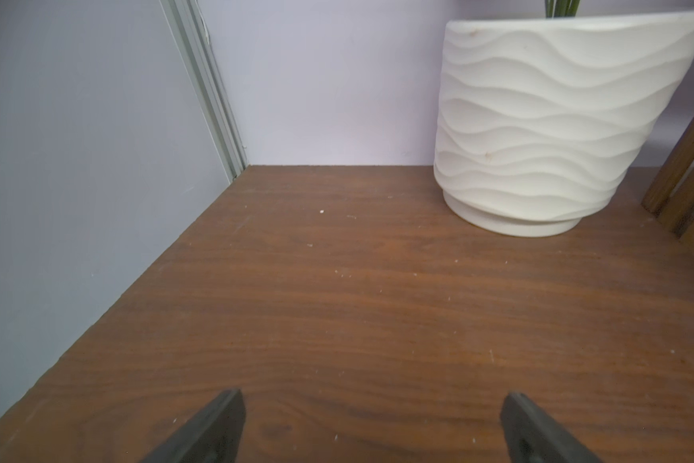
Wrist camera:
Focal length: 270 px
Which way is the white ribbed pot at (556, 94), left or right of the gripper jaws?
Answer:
right
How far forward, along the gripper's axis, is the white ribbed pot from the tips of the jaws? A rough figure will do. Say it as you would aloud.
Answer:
seven inches
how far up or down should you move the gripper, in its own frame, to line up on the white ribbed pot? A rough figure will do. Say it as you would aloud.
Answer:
up: four inches
